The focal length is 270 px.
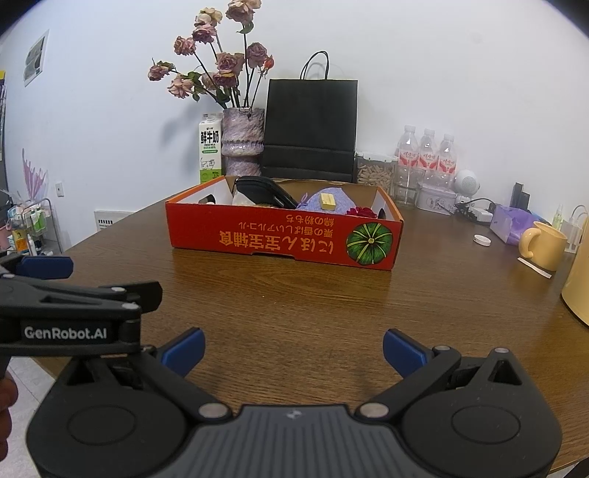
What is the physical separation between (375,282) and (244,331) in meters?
0.179

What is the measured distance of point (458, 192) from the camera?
0.713 metres

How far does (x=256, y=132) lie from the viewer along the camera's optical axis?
74.1cm

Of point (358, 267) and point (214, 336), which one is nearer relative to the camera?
point (214, 336)

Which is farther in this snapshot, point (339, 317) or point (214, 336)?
point (339, 317)

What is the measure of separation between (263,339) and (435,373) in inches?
7.48

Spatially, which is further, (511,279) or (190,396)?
(511,279)

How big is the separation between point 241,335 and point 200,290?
9.4cm

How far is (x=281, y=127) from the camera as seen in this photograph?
711 mm

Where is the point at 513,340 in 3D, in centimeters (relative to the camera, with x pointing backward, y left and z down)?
(-23.3, -25.2, 8.7)

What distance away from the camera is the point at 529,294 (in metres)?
0.317

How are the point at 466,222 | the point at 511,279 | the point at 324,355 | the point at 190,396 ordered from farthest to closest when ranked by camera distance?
the point at 466,222 → the point at 511,279 → the point at 324,355 → the point at 190,396

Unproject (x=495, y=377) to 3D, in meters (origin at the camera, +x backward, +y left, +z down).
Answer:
(-0.072, -0.071, 0.040)

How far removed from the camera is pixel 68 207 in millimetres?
1231

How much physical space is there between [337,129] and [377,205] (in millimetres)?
311

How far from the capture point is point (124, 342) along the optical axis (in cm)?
8.3

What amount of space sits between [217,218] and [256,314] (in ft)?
0.525

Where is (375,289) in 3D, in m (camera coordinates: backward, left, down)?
(-0.324, -0.098, 0.030)

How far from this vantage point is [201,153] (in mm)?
802

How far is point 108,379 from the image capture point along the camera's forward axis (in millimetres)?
61

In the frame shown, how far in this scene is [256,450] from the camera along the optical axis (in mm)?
43

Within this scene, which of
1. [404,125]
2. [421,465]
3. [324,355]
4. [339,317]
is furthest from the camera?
[404,125]

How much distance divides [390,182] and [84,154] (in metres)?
1.458
